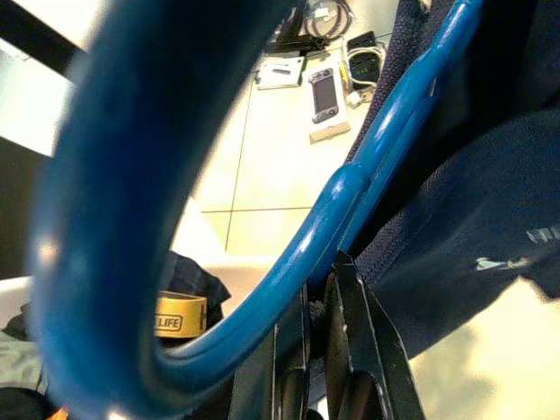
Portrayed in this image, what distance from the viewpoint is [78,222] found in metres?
0.054

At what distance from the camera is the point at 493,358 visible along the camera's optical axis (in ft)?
2.234

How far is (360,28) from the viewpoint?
3.328 ft

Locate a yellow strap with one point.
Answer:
(180, 313)

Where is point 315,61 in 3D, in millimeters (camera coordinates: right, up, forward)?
(99, 419, 1018)

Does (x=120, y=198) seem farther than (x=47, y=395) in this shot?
No

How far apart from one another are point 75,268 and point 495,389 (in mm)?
819

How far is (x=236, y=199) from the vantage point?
104.0cm

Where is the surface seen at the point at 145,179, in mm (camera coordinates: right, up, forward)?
(-20, 5, 54)

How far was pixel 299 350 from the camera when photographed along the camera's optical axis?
6.9 cm

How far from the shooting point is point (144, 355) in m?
0.064

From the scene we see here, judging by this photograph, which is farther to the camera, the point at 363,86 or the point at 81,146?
the point at 363,86

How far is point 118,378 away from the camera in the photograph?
0.072m

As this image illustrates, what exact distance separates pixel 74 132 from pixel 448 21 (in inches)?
3.73

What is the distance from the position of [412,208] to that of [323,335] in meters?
0.049

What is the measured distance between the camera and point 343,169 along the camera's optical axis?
79 millimetres

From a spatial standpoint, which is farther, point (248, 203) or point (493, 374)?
point (248, 203)
